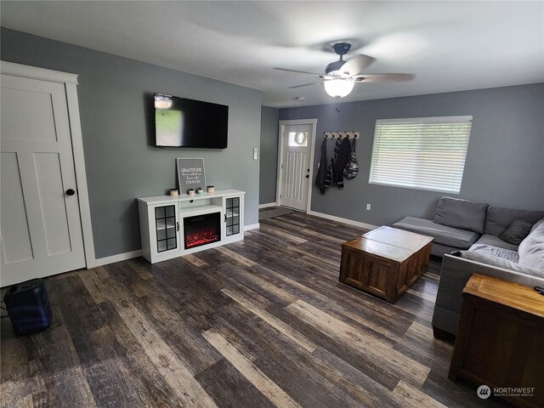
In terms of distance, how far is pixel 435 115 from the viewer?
4102 mm

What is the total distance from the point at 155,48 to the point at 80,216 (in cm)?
200

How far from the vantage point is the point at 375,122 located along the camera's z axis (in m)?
4.77

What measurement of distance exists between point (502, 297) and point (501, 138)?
318 centimetres

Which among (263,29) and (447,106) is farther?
(447,106)

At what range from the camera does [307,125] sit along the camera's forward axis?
19.3 ft

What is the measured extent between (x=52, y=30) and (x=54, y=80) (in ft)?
1.46

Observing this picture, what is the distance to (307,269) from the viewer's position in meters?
3.26

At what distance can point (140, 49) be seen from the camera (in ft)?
8.86

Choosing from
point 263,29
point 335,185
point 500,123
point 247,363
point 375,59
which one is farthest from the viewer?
point 335,185

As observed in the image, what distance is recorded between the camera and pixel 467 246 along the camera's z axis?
328 cm

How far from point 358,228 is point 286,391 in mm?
3903

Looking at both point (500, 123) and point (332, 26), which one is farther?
point (500, 123)

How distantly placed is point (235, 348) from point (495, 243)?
3.39 metres

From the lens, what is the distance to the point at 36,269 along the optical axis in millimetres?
2723

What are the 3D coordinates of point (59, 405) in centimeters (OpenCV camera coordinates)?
(-122, 115, 147)

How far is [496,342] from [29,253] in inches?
157

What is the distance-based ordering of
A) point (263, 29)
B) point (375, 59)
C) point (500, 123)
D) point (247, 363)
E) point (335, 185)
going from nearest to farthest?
point (247, 363) < point (263, 29) < point (375, 59) < point (500, 123) < point (335, 185)

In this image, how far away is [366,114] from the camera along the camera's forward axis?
191 inches

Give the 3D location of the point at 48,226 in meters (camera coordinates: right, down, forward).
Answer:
(-2.36, 0.24, 2.72)

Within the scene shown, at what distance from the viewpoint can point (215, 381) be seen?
5.44ft

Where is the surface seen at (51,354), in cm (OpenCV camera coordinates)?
(-156, 107, 182)
